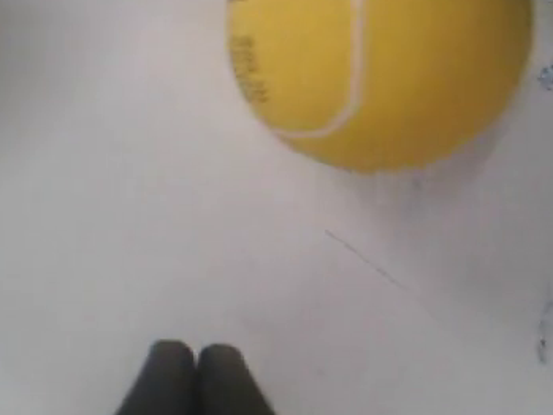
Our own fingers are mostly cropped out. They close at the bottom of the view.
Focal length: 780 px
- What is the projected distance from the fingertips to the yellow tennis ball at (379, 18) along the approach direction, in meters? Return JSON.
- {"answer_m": 0.03}
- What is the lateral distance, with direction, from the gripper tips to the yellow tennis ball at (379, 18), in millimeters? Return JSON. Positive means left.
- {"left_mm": -31}
